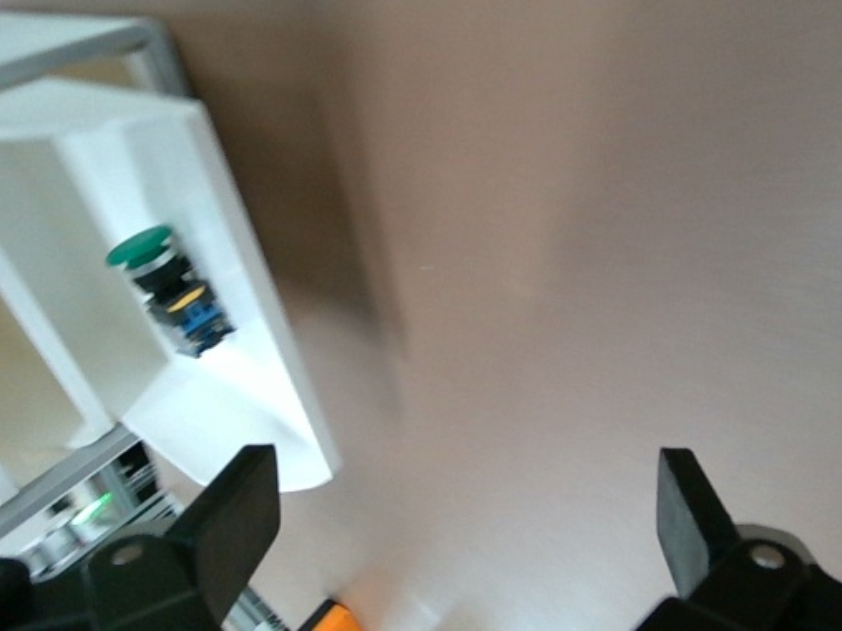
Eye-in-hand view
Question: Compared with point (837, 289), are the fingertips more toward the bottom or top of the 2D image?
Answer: The fingertips are nearer the bottom of the 2D image than point (837, 289).

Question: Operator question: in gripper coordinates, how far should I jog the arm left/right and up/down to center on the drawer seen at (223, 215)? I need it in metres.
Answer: Go 0.140 m to the left and 0.060 m up.

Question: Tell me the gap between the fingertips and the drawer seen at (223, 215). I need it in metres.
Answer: 0.235 m, roughly.

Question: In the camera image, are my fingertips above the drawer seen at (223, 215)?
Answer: No.

